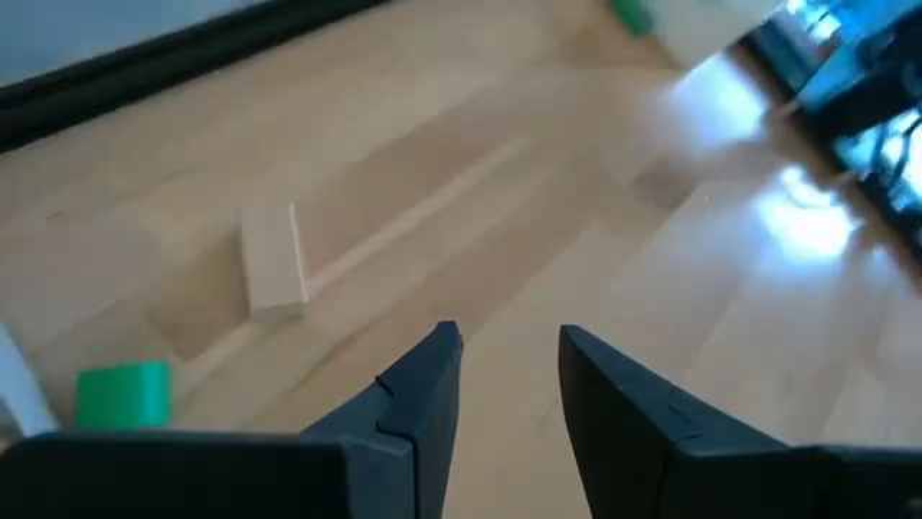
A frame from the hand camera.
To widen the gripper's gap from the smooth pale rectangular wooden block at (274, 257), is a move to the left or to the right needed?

right

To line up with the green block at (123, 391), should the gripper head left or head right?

left

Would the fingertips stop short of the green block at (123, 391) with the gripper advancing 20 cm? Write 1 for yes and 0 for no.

0

